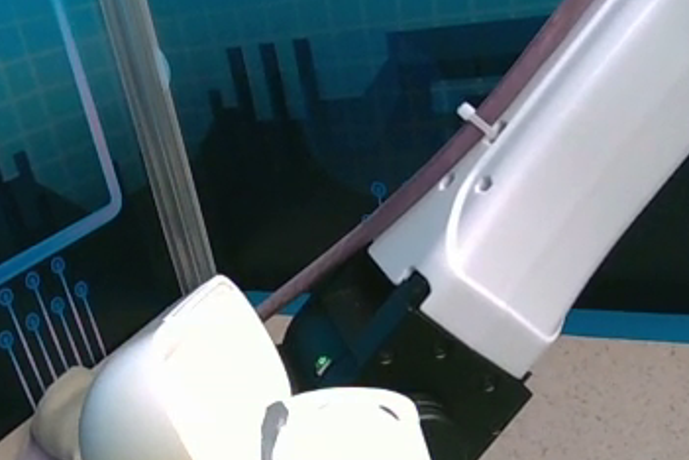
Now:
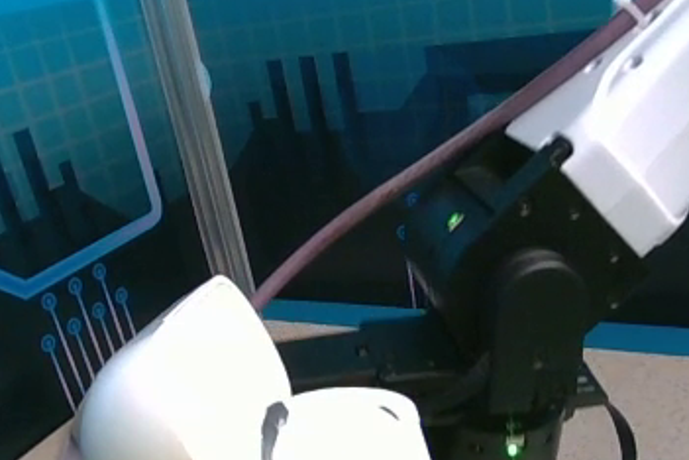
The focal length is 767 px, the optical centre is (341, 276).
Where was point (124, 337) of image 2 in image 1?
[88, 332]
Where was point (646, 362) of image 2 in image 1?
[611, 348]
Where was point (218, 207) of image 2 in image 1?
[180, 198]
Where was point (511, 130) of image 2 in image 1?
moved
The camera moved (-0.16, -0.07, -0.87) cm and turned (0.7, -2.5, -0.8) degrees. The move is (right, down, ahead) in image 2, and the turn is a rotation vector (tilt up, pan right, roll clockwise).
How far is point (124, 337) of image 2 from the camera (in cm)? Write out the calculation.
Match in image 1: (88, 332)
Lens distortion: small
With the camera's turn undone = (88, 332) rotated by (-0.7, 2.5, 0.8) degrees = (124, 337)
Shift in x = 124 − 124 = 0 px, too small to triangulate
Depth by eye ≈ 87.8 cm
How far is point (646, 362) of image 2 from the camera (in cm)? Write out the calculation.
Match in image 1: (611, 348)
Lens distortion: small
With the camera's turn undone = (611, 348) rotated by (-0.7, 2.5, 0.8) degrees = (648, 363)
Shift in x = 648 − 646 = 2 px, too small to triangulate
Depth by eye ≈ 70.7 cm
